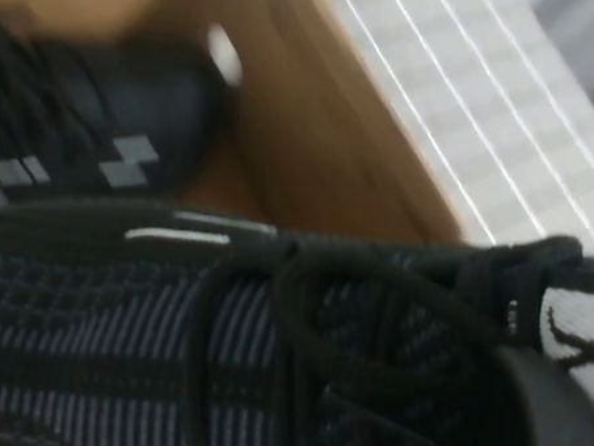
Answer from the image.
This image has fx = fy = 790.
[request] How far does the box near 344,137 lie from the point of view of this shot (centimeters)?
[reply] 38.4 centimeters
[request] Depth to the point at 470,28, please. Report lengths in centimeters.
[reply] 59.2 centimeters
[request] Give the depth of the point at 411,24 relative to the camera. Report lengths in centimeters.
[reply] 56.9 centimeters
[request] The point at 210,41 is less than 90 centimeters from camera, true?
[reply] yes
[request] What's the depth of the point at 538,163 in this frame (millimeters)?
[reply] 550 millimeters
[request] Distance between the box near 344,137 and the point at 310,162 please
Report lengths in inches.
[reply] 1.3 inches
